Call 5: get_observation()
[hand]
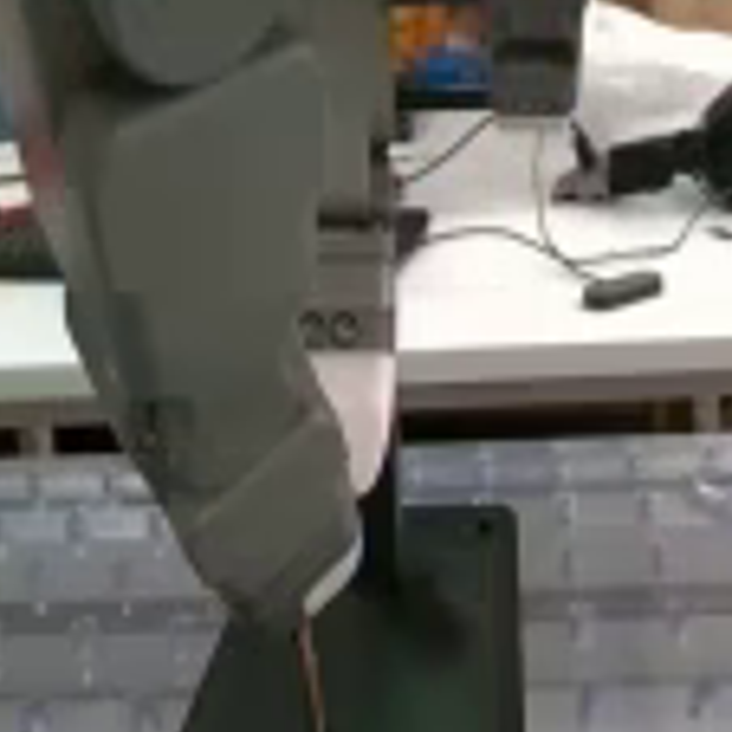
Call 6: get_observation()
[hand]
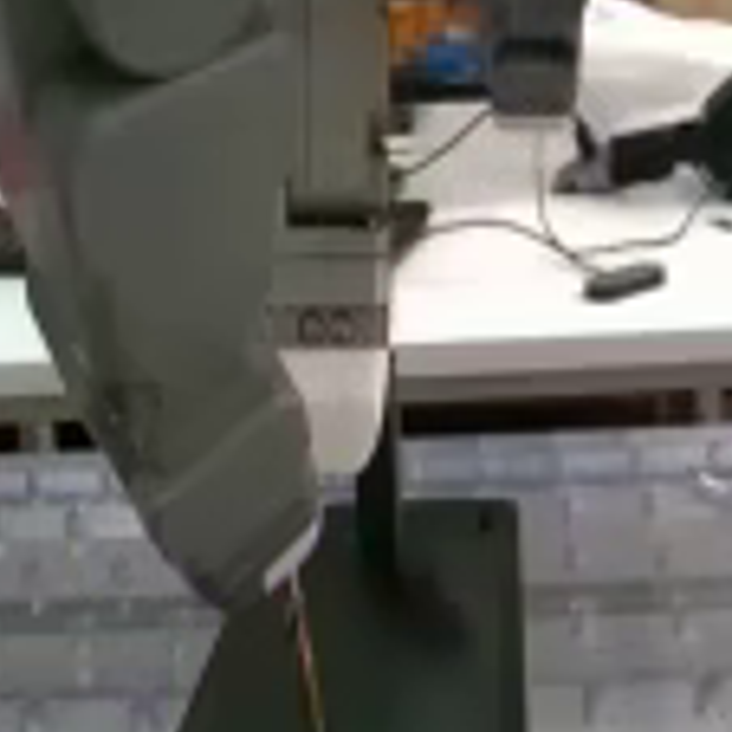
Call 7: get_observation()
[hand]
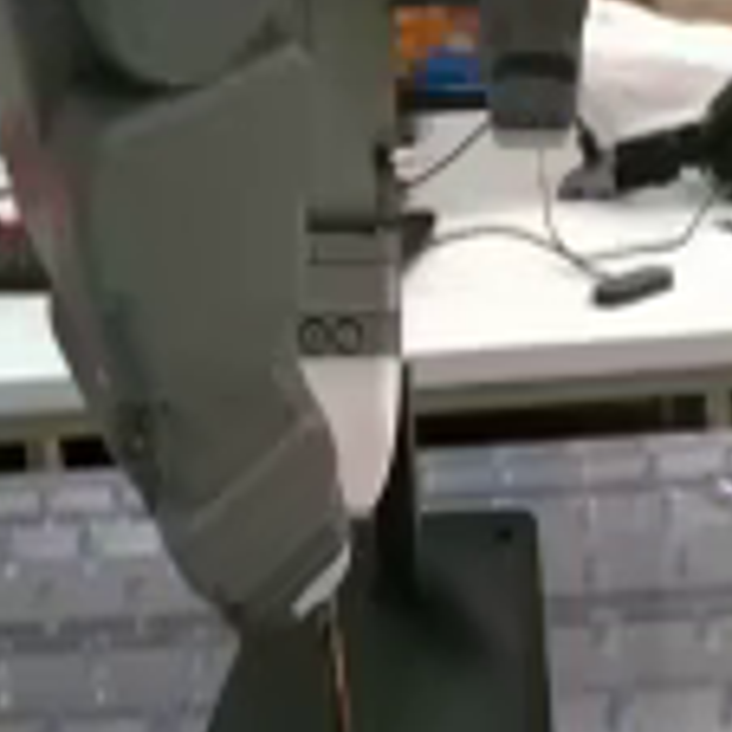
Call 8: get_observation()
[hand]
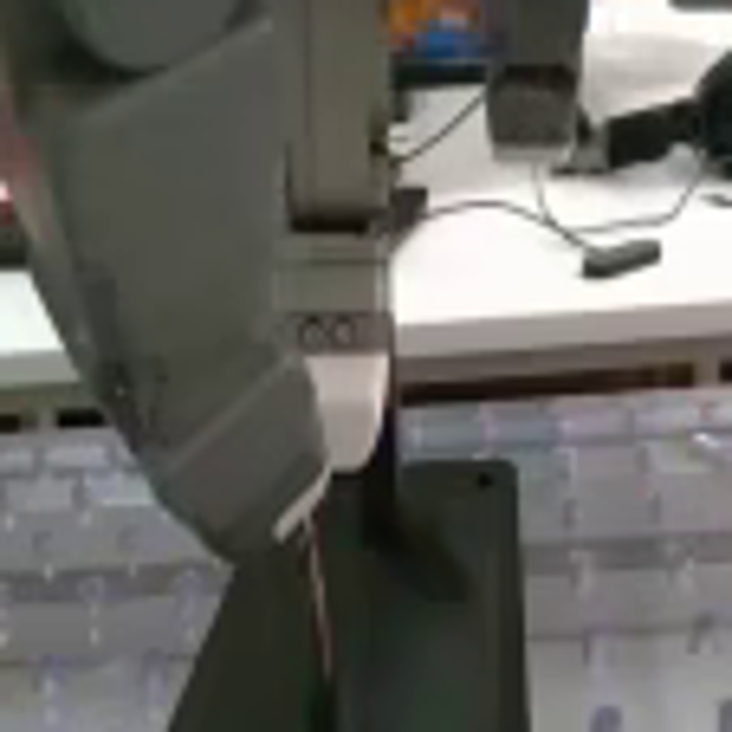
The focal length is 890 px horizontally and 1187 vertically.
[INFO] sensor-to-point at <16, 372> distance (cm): 62.7
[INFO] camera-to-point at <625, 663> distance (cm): 18.7
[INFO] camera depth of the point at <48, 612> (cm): 23.5
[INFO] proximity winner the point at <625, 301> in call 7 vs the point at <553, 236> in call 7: point at <625, 301> in call 7
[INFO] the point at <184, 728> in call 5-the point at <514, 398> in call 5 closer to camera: point at <184, 728> in call 5
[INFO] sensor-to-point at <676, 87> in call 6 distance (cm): 90.4
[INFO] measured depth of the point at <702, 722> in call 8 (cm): 16.9
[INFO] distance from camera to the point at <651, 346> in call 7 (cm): 55.5
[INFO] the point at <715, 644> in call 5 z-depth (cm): 20.2
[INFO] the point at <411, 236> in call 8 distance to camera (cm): 75.6
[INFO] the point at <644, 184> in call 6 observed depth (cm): 87.1
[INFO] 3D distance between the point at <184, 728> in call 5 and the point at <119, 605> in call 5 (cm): 6.5
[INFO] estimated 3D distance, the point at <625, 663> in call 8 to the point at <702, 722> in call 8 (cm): 2.1
